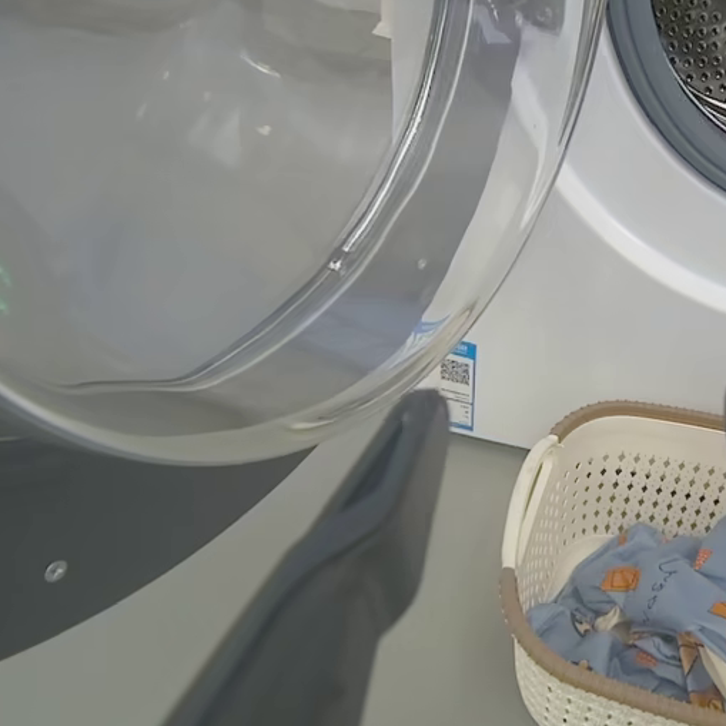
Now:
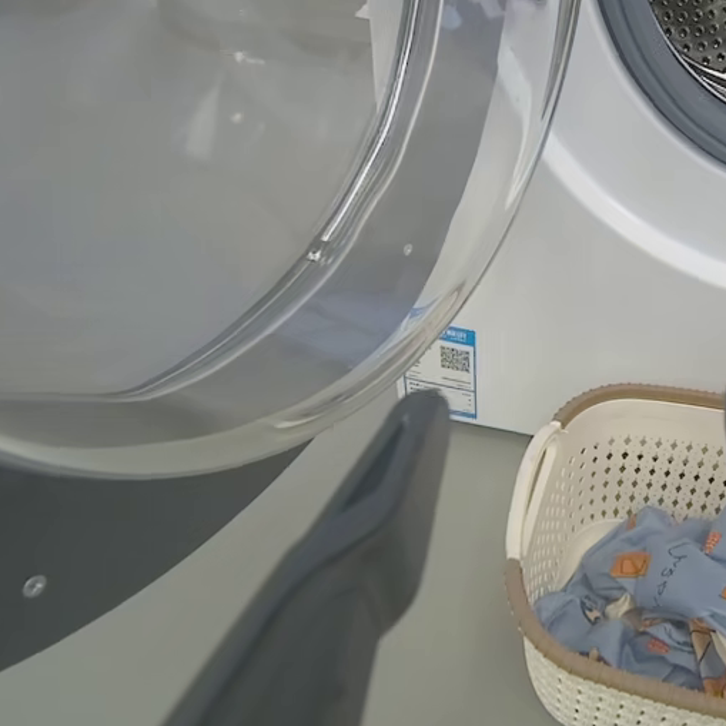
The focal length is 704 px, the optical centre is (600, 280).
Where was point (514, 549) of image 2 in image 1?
[509, 559]
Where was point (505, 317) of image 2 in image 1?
[508, 334]
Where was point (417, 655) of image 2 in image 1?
[407, 662]
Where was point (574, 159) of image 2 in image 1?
[581, 182]
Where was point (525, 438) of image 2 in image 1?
[522, 451]
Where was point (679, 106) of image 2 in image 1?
[684, 134]
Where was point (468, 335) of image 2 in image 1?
[470, 349]
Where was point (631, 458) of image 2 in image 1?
[624, 475]
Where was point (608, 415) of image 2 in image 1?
[603, 431]
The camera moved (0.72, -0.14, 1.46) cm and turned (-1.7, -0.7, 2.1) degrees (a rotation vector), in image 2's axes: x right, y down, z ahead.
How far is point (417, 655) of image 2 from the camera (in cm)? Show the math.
Match in image 1: (407, 662)
Lens distortion: small
With the camera's turn undone = (407, 662) rotated by (1.7, 0.7, -2.1) degrees = (433, 641)
Disparity in x = 433 − 417 = 16 px
Pixels from centre = 433 − 600 = -167 px
Depth = (focal length × move right − pixels from centre × move ahead) / disparity = (704 × 0.72 − (-167) × 1.46) / 16 = (506.88 − (-243.82)) / 16 = 750.7 / 16 = 46.9 cm
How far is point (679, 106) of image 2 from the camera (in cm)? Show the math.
Match in image 1: (684, 134)
Lens distortion: small
With the camera's turn undone = (684, 134) rotated by (1.7, 0.7, -2.1) degrees = (687, 109)
Disparity in x = 687 − 679 = 8 px, too small to triangulate
Depth by eye ≈ 42.7 cm
